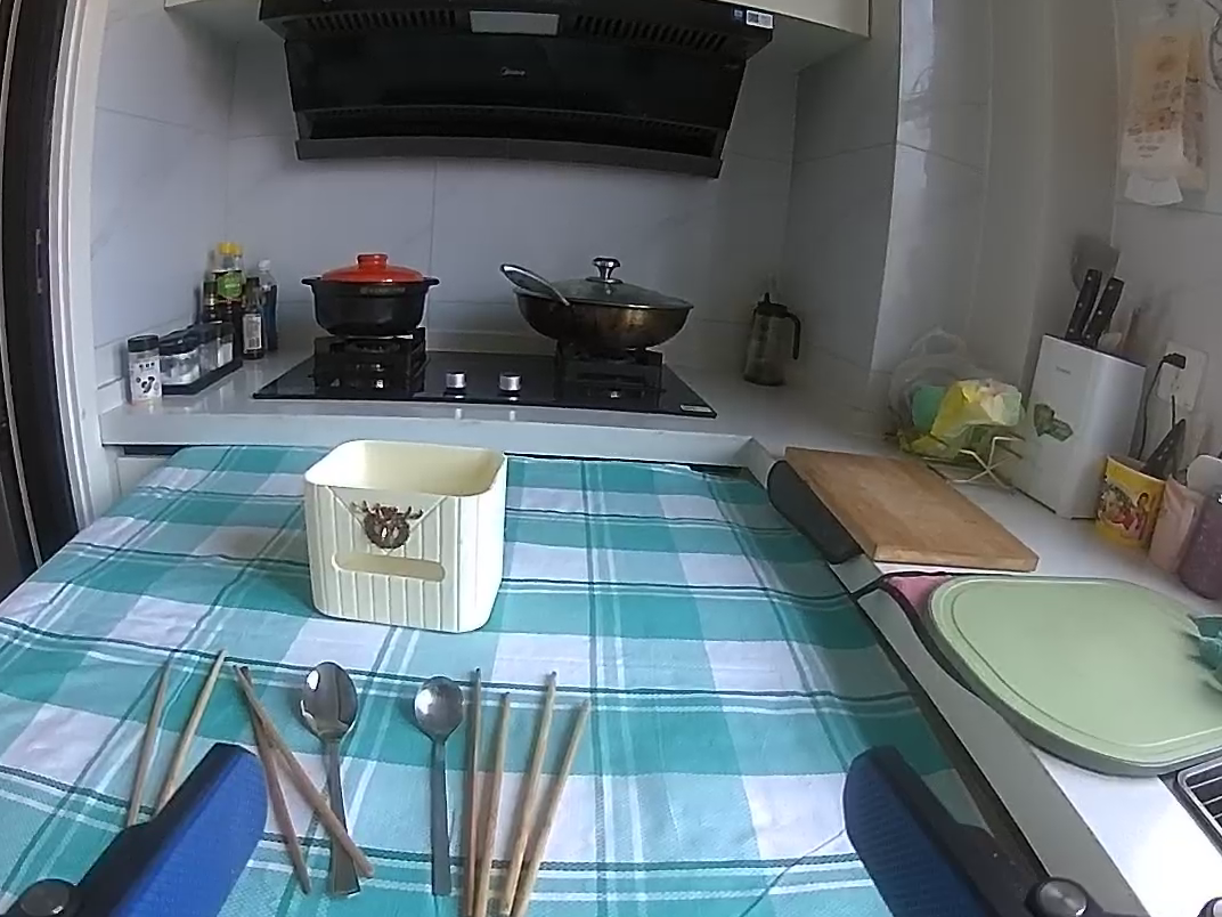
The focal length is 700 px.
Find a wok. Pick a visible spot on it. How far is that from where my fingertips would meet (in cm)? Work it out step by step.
Where the fingertips would meet: pixel (558, 732), depth ~ 12.9 cm
Wok: pixel (600, 308), depth ~ 111.2 cm
Forward = object depth - fingertip depth = 111.2 - 12.9 = 98.3 cm
Right of the fingertips ~ 7.7 cm
Down from the fingertips ~ -41.7 cm
Total distance = sqrt(forward**2 + right**2 + down**2) = sqrt(98.3**2 + 7.7**2 + (-41.7)**2) = 107.1 cm
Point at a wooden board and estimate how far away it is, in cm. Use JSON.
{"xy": [907, 505], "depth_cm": 73.6}
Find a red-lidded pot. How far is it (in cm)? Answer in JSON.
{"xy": [368, 291], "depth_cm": 113.4}
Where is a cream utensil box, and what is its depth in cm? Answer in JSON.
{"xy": [406, 534], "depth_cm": 55.6}
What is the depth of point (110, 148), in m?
0.82
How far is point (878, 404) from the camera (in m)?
1.08
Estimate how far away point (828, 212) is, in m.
1.19
